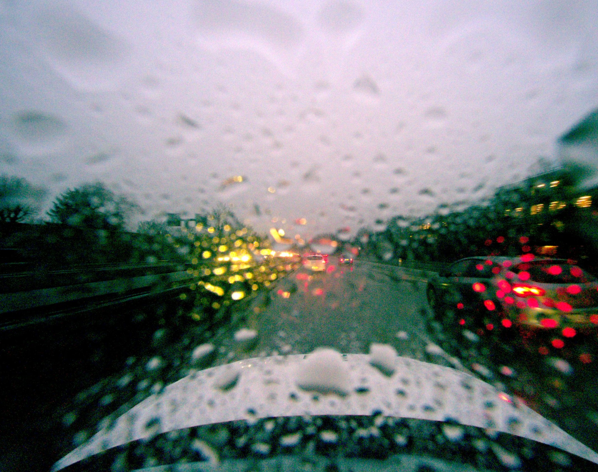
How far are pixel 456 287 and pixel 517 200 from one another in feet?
133

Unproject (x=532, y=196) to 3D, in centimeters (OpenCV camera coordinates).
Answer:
(2867, -485, 3089)

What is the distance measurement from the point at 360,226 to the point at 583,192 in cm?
3914

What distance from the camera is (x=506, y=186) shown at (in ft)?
171

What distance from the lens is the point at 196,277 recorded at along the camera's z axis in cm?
787

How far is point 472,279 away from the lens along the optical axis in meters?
5.21

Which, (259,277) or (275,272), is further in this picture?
(275,272)

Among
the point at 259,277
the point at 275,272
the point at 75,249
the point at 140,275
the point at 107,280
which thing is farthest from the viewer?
the point at 75,249

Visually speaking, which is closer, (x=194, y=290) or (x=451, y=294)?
(x=451, y=294)

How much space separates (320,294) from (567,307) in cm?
1646

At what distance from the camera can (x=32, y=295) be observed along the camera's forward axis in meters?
3.65

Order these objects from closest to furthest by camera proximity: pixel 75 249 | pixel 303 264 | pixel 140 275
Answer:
pixel 140 275
pixel 303 264
pixel 75 249

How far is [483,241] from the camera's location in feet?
137

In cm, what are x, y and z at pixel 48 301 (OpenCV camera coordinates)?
(-338, 90, 390)

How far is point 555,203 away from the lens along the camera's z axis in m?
27.1

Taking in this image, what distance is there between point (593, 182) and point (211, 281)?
127 feet

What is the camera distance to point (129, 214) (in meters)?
43.6

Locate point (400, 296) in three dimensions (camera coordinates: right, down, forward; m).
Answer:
(3.62, 2.11, 9.11)

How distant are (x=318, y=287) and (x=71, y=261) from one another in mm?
21697

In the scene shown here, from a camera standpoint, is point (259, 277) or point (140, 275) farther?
point (259, 277)

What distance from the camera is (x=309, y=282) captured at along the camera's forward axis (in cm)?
1940

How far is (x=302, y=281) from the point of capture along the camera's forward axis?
19382mm

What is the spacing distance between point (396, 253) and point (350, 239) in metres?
31.4
